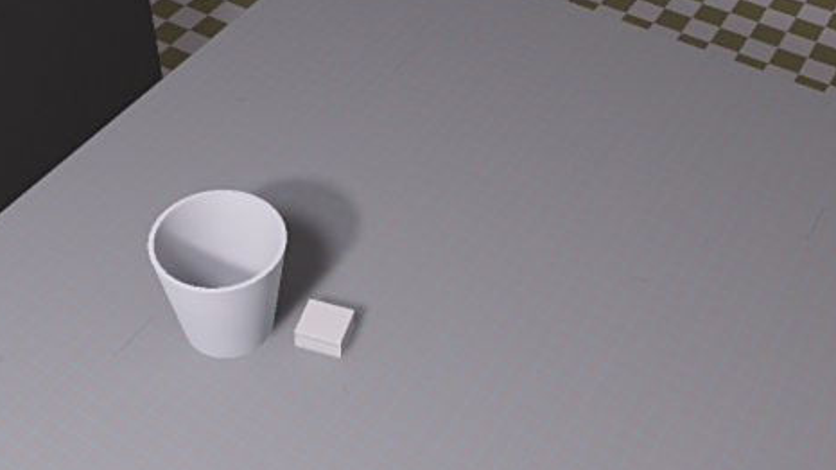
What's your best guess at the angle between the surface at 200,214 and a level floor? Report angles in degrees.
81°
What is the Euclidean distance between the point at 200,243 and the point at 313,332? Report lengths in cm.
9.5 cm
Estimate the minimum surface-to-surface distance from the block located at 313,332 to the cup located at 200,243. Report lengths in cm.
1.7 cm
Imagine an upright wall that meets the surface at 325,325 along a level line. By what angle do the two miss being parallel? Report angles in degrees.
90°
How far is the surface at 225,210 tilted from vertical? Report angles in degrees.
9°
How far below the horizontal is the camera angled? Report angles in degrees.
48°
